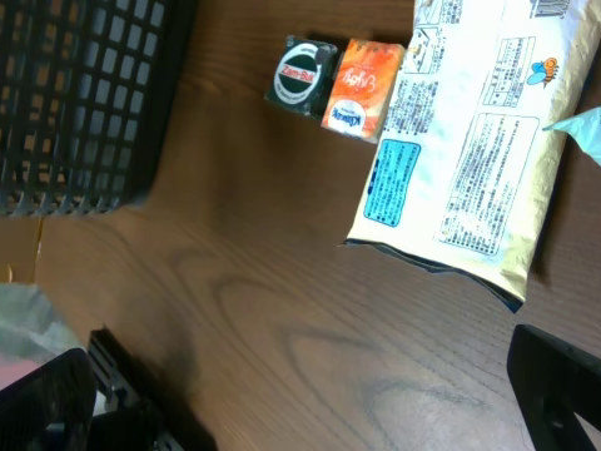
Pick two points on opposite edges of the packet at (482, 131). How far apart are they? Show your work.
Physical size: about 11.2 cm
Edge pixels: (389, 104), (560, 155)
Apparent size = sqrt((560 - 389)^2 + (155 - 104)^2) = 178 px
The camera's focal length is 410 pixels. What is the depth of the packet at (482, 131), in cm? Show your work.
Distance from the camera = focal length * physical size / apparent size = 410 * 11.2 / 178 = 25.8 cm
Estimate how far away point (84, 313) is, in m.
0.687
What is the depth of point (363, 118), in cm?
30.8
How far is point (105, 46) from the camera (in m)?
0.456
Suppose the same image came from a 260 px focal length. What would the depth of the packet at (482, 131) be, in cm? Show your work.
Distance from the camera = focal length * physical size / apparent size = 260 * 11.2 / 178 = 16.4 cm
